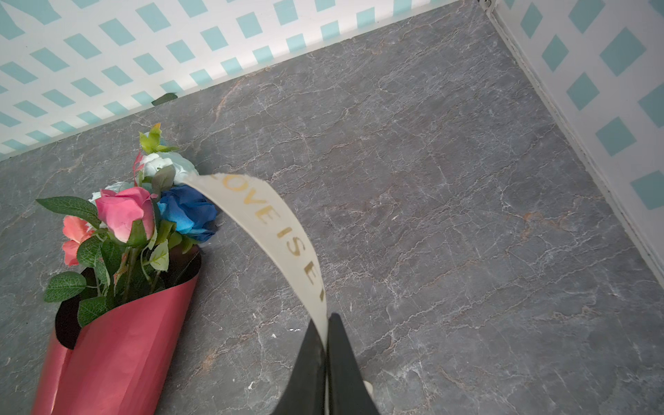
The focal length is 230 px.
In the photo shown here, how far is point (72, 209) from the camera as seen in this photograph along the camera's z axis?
0.734 feet

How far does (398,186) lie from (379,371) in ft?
0.58

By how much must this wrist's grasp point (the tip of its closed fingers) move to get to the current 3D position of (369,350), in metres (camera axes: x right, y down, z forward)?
(0.042, 0.087, 0.130)

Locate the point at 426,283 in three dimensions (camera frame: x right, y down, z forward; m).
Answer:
(0.100, 0.080, 0.232)

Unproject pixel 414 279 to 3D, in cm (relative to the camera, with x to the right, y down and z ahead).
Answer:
(8.9, 7.7, 23.6)

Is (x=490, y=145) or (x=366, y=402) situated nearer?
(x=366, y=402)

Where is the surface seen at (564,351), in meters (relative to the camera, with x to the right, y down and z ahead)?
(0.200, 0.121, 0.195)

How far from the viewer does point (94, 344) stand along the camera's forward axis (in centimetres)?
20.8

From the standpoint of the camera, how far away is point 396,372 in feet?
0.70

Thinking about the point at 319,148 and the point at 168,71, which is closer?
the point at 319,148

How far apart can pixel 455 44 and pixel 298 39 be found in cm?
24.3

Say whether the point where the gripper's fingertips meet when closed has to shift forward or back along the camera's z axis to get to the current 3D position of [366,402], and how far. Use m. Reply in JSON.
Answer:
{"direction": "back", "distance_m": 0.038}

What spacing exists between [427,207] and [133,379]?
1.052 ft

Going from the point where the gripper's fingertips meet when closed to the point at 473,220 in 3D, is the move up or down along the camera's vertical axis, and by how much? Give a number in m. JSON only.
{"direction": "up", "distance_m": 0.029}

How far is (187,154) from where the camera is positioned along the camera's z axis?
0.35m

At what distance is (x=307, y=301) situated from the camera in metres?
0.07

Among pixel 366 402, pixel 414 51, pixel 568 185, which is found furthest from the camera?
pixel 414 51

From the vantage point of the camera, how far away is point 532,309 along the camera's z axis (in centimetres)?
20.9

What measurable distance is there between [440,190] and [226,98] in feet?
1.11

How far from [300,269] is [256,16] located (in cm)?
40.4

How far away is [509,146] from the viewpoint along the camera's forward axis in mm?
258

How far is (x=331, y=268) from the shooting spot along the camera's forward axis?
0.838 ft

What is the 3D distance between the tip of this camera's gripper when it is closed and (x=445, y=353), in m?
0.18

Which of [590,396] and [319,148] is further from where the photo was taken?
[319,148]

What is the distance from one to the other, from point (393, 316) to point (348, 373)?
187 mm

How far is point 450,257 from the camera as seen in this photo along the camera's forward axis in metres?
0.23

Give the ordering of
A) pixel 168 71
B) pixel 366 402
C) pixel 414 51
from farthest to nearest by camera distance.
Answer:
pixel 168 71 → pixel 414 51 → pixel 366 402
